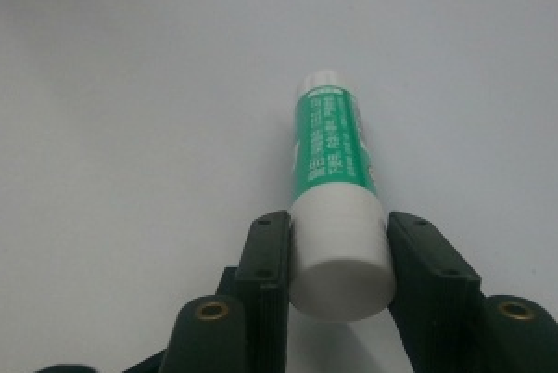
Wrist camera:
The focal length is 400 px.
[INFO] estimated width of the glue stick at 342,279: 2 centimeters.
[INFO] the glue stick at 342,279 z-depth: 8 centimeters.
